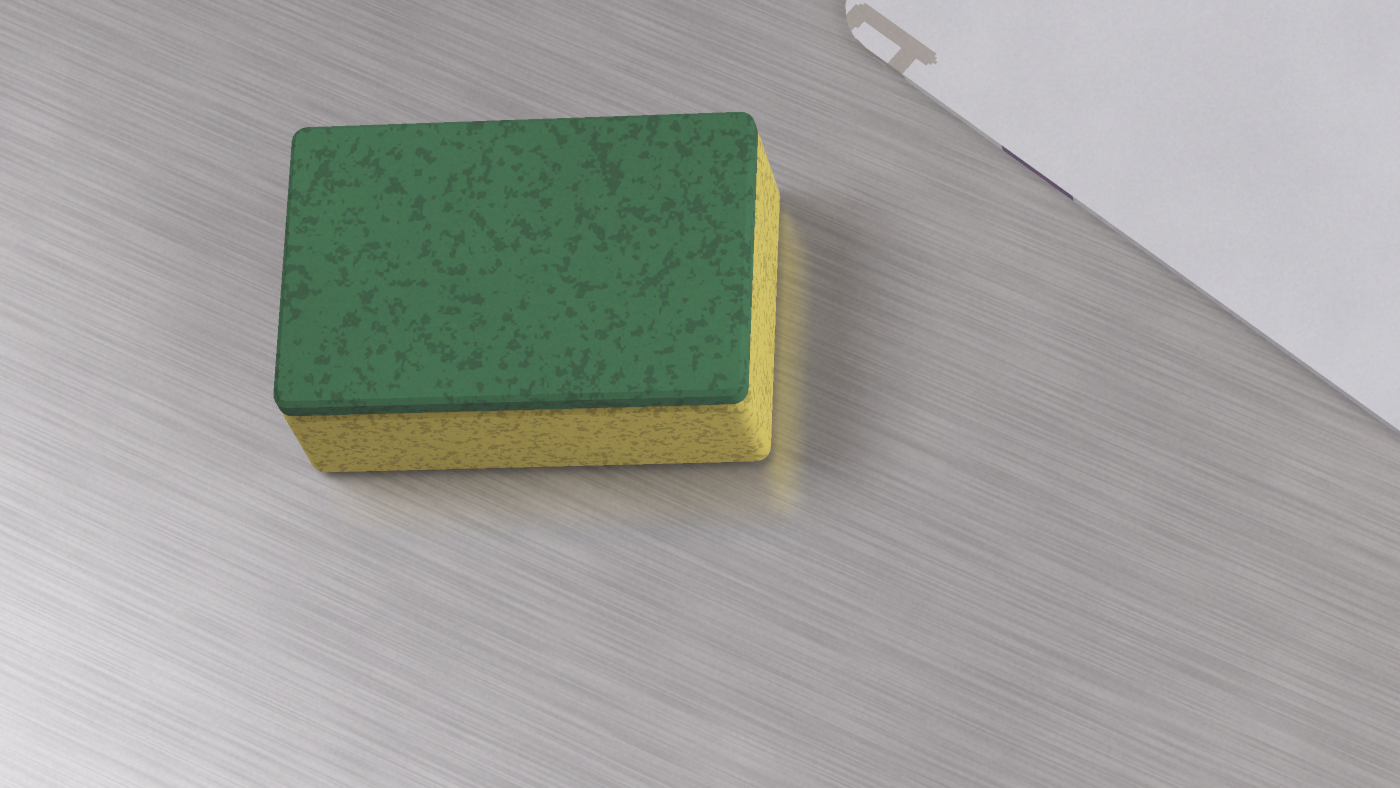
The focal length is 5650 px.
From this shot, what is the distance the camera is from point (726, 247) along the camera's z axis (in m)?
1.05

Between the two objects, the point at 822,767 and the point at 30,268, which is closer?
the point at 822,767

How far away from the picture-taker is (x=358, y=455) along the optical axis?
1.08 meters

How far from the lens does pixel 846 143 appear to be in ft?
3.61

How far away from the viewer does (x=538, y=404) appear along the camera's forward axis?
1.05 meters

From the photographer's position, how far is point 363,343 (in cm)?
106.0

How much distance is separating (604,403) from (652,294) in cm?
2.3

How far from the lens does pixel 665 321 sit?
105.1cm

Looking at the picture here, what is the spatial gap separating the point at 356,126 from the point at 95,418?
0.08 m

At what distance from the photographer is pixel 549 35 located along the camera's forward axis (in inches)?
44.04

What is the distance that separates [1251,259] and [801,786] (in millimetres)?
133

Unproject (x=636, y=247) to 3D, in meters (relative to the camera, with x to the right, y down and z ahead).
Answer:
(-0.012, -0.027, 1.058)

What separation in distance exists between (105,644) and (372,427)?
6.9 cm

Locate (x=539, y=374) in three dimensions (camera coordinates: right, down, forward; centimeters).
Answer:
(-3.0, -0.4, 105.1)

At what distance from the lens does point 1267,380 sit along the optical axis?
106.6 centimetres
